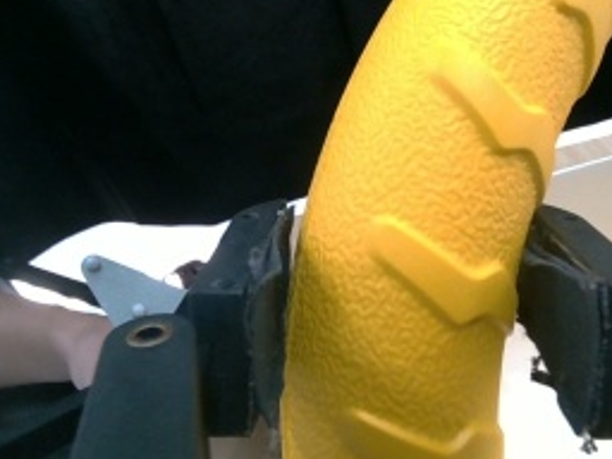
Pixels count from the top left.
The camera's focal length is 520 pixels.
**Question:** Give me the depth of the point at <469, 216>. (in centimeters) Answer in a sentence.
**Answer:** The z-distance from the camera to the point at <469, 216> is 7.7cm.

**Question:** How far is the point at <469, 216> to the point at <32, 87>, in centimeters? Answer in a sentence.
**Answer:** The real-world distance between the point at <469, 216> and the point at <32, 87> is approximately 130.8cm.

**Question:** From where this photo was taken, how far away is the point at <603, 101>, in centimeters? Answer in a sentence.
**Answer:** The depth at the point at <603, 101> is 126.2cm.

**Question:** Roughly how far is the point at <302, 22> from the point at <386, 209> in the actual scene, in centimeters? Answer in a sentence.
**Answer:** The point at <302, 22> and the point at <386, 209> are 115.2cm apart.

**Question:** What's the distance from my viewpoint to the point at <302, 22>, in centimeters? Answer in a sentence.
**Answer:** From the viewpoint of this photo, the point at <302, 22> is 113.7cm away.

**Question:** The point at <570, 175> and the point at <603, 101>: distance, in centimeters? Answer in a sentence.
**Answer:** Between the point at <570, 175> and the point at <603, 101>, the distance is 126.0cm.

